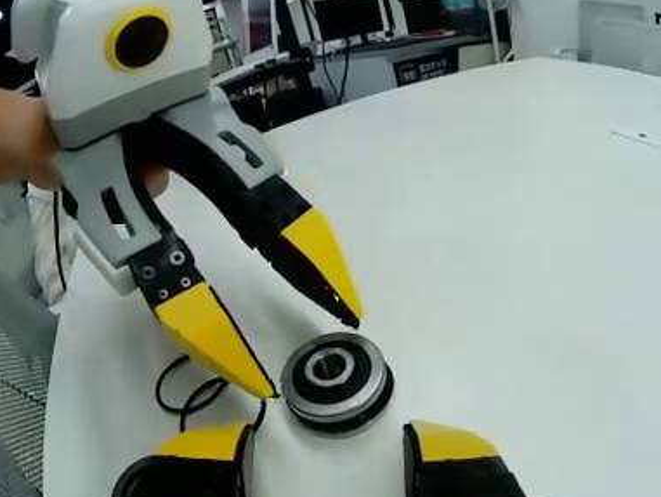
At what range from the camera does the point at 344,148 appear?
419mm

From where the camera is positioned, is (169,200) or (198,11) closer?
(198,11)

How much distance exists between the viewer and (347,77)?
7.025 ft

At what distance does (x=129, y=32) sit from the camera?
10.2cm

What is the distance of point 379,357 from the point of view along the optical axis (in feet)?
0.448

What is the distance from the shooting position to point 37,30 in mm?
94

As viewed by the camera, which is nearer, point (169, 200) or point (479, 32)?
point (169, 200)

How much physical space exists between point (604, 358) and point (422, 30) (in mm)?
3265

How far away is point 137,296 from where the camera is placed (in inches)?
9.89

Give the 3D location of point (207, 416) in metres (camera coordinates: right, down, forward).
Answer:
(-0.056, 0.077, 0.149)

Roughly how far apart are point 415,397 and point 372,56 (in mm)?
2112

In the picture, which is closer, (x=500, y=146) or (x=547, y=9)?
(x=500, y=146)

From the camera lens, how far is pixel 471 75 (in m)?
0.684

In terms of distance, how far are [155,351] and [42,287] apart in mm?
846

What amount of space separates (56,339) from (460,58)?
7.925 feet

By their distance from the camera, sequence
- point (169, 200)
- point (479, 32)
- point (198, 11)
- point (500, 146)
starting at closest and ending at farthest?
point (198, 11) < point (500, 146) < point (169, 200) < point (479, 32)

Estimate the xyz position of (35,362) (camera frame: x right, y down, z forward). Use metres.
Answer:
(-0.230, 0.089, 0.209)

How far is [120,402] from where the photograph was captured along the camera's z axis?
0.163 m

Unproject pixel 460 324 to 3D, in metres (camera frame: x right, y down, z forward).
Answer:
(0.062, 0.035, 0.164)

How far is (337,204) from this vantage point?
0.299m

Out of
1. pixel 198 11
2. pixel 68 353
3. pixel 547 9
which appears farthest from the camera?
pixel 547 9

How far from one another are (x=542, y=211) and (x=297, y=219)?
6.97 inches

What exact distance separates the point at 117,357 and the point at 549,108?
555mm
